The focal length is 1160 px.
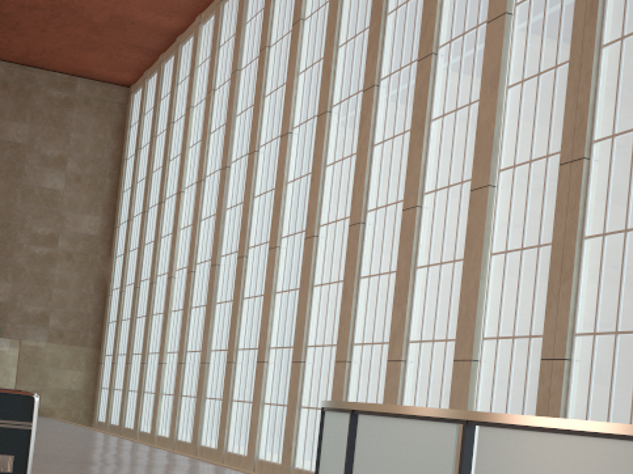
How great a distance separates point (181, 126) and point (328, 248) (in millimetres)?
20351

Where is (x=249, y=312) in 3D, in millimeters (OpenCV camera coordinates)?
(-2136, 2434, 37485)

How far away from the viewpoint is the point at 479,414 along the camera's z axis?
380 inches

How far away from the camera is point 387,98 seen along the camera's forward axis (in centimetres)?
2917

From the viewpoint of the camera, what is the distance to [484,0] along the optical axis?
25016mm

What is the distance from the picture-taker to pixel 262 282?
36.6m

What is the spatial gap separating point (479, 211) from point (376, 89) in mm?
7364

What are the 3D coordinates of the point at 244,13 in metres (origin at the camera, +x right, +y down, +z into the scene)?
(-2.51, -7.89, 42.90)

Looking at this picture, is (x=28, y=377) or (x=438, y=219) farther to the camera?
(x=28, y=377)

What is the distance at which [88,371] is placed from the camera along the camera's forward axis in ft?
197

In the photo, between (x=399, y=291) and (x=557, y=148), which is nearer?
(x=557, y=148)

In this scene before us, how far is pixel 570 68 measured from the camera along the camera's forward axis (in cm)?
2093

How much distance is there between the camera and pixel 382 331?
27348 mm

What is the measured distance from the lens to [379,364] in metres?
27.2

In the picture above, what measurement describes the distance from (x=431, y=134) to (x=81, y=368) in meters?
37.5

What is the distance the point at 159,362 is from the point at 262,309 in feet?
43.2

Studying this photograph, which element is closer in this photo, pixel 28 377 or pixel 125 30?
pixel 125 30

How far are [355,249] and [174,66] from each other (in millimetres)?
25485

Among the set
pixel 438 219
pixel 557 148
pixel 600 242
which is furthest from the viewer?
pixel 438 219

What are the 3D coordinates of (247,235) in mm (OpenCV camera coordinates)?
(-2253, -33, 38528)

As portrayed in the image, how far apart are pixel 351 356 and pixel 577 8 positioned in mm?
11118

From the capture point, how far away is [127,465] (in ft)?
85.3

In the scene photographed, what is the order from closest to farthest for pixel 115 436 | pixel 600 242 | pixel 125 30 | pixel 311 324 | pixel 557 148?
pixel 600 242, pixel 557 148, pixel 311 324, pixel 115 436, pixel 125 30
